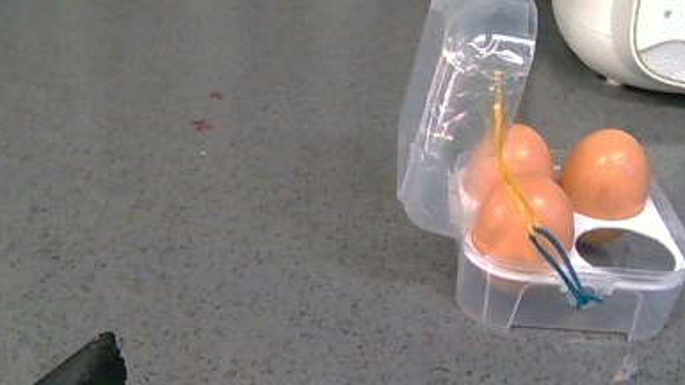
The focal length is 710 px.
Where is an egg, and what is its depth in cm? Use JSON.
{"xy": [502, 225], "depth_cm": 29.3}
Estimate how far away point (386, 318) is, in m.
0.31
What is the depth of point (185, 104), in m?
0.49
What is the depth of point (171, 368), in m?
0.28
